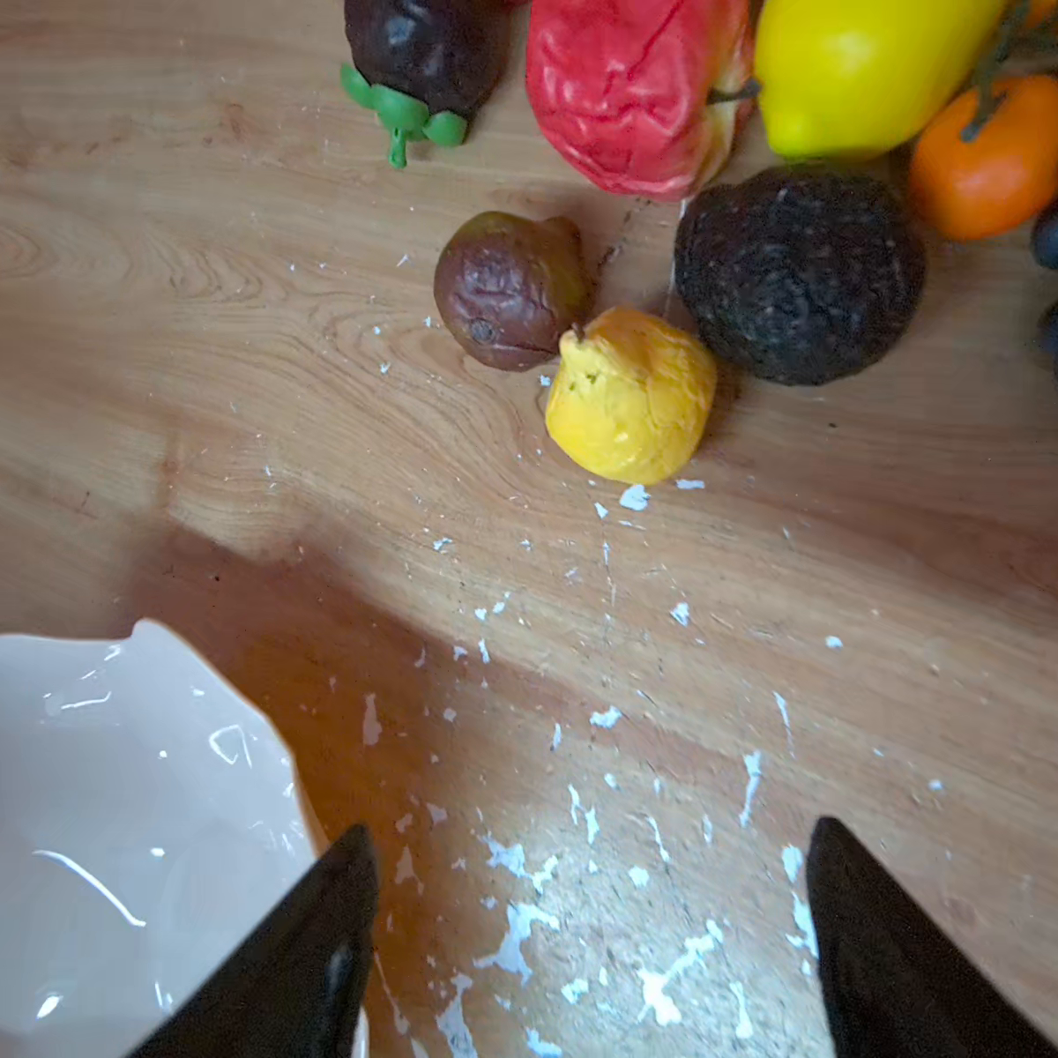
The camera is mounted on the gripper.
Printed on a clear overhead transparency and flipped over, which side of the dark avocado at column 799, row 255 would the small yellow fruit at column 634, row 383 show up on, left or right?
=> right
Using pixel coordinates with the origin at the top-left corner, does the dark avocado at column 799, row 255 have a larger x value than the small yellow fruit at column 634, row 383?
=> yes
